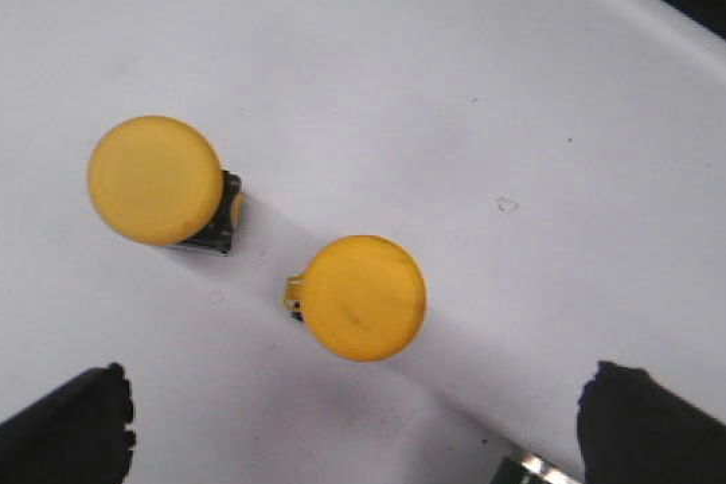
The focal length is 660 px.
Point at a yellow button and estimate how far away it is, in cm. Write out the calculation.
Location: (153, 175)
Opposite edges: (89, 180), (222, 180)
Apparent span = 222 - 89 = 133 px
Actual span: about 3.7 cm
Depth = focal length * actual span / apparent span = 660 * 3.7 / 133 = 18.4 cm
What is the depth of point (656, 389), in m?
0.10
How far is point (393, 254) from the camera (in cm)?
19.8
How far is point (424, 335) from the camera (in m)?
0.27
